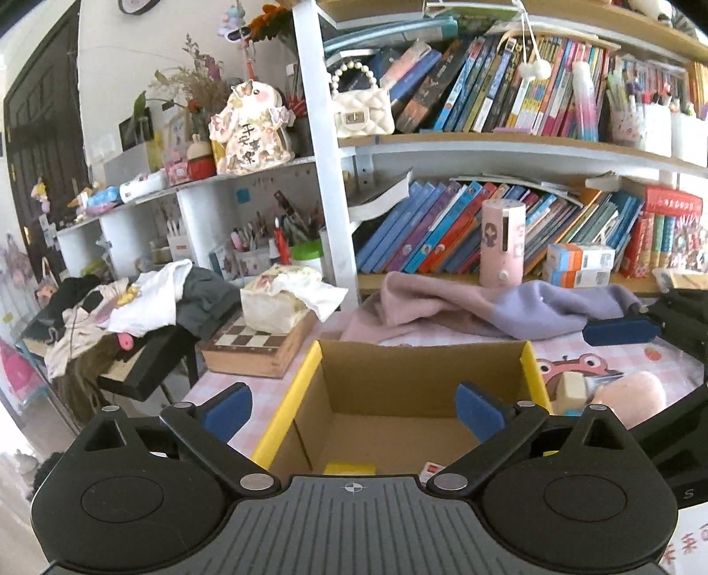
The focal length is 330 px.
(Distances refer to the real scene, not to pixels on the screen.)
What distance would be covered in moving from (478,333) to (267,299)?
0.351m

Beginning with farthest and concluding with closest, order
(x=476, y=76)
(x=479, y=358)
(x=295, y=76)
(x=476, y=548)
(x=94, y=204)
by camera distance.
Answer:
(x=94, y=204) > (x=295, y=76) > (x=476, y=76) > (x=479, y=358) > (x=476, y=548)

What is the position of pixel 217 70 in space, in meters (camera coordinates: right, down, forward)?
(-0.375, -0.639, 0.672)

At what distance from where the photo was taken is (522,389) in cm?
31.1

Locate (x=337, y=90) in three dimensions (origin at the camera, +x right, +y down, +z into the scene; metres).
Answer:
(-0.033, -0.393, 0.508)

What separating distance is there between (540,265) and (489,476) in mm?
656

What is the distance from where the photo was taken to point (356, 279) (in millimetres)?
649

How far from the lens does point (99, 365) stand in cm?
54.4

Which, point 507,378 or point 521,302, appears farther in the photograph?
point 521,302

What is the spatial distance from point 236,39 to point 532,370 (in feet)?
2.387

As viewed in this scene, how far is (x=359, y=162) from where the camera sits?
0.790 m

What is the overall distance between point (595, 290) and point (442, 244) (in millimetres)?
324

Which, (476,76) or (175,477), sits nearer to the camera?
(175,477)

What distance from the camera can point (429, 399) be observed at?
374mm

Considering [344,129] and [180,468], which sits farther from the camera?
[344,129]

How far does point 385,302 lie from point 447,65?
17.99 inches

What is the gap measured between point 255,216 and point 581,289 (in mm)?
868

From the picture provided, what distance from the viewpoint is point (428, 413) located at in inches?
15.20

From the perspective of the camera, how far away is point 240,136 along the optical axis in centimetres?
53.3

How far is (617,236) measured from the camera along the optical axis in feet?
1.752

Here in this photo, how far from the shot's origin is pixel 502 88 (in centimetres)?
47.5

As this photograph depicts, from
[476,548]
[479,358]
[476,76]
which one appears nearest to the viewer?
[476,548]

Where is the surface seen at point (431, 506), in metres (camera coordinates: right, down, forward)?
(0.014, 0.037, 0.052)
